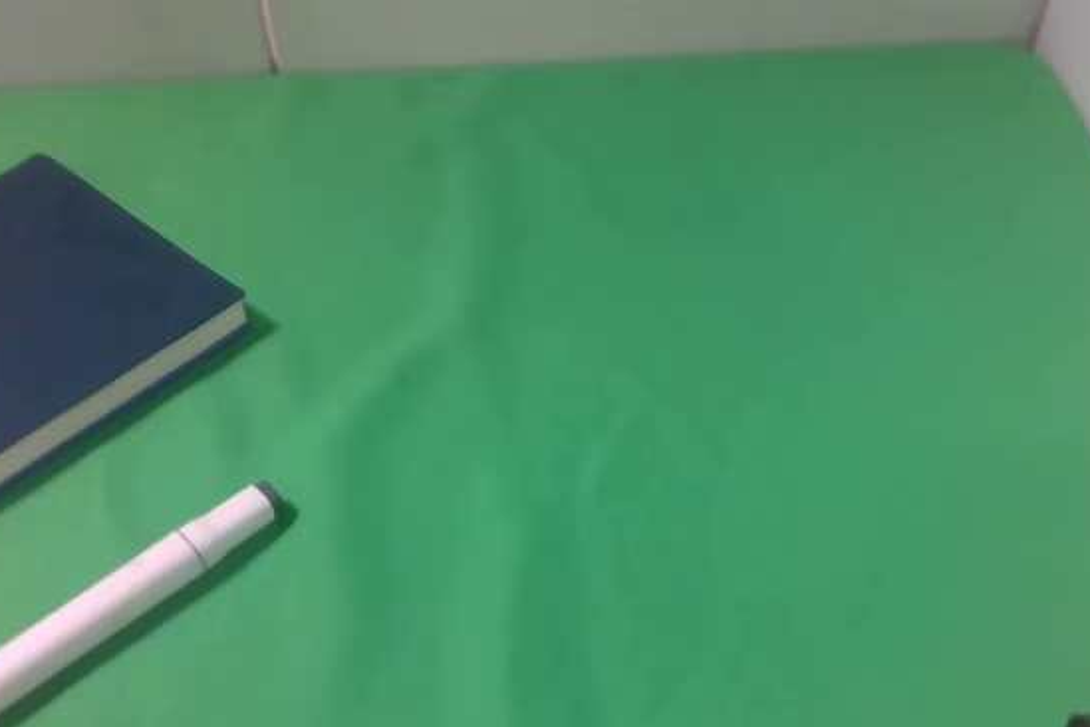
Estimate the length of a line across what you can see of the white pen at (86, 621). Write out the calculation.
Physical span ~ 1.7 cm
Endpoints: (72, 601), (100, 642)
Apparent span = sqrt((100 - 72)**2 + (642 - 601)**2) = 50 px
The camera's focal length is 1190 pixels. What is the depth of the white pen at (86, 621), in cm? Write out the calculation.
Distance = focal length * physical span / apparent span = 1190 * 1.7 / 50 = 40.5 cm
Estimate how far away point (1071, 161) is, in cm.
57.4
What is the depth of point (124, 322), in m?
0.496
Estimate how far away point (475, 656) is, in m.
0.405
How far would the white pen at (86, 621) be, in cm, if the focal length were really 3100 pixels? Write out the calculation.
Distance = focal length * physical span / apparent span = 3100 * 1.7 / 50 = 105.4 cm
